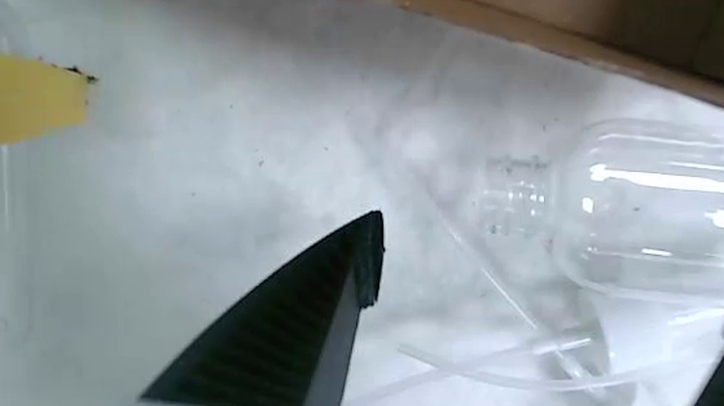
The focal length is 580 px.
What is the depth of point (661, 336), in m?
0.17
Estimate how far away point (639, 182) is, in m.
0.16
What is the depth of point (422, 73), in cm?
15.5
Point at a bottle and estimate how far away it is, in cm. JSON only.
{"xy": [657, 211], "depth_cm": 16.0}
